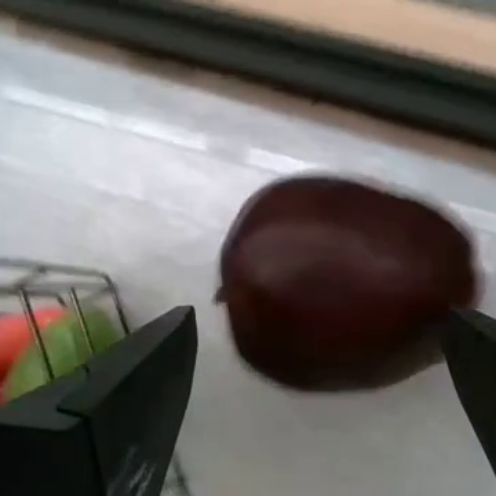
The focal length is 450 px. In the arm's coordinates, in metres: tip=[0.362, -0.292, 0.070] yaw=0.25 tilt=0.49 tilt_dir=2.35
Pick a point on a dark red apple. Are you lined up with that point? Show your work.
Dark red apple: pixel (347, 270)
Where the gripper would land: (323, 324)
Gap right in the image ≈ 0.006 m
Gap up in the image ≈ 0.013 m
Image right, in the arm's axes = (cos(yaw), sin(yaw)) = (cos(0.25), sin(0.25)) = (0.969, 0.247)
Image up, in the arm's axes = (-sin(yaw), cos(yaw)) = (-0.247, 0.969)
Move = gap right * image right + gap up * image up = 0.006 * (0.969, 0.247) + 0.013 * (-0.247, 0.969) = (0.003, 0.014) m
Target = tip + move = (0.362, -0.292) + (0.003, 0.014) = (0.365, -0.278) m
Length of the move = sqrt(0.003^2 + 0.014^2) = 0.014 m
Lined up (within 0.02 m)? 0.014 < 0.02, so yes
